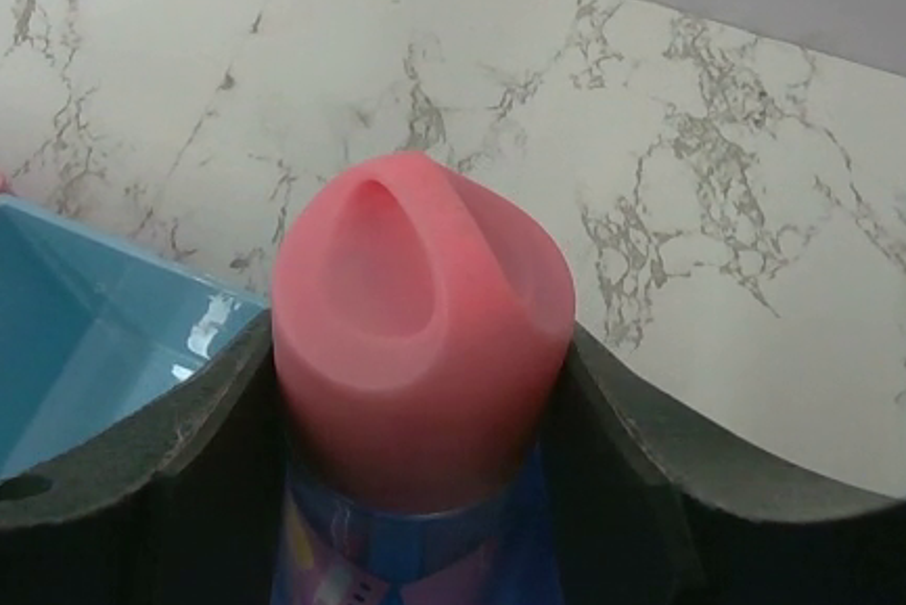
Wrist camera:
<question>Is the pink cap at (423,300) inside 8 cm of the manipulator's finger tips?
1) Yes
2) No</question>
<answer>1) Yes</answer>
